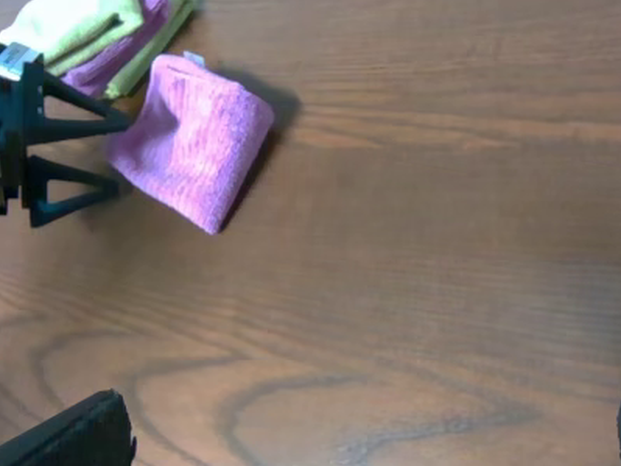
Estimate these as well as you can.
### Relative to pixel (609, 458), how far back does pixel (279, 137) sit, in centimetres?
21.7 centimetres

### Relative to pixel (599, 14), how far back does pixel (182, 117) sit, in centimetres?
8.2 centimetres

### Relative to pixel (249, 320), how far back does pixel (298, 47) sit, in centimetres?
13.0 centimetres

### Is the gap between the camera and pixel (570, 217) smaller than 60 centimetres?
yep

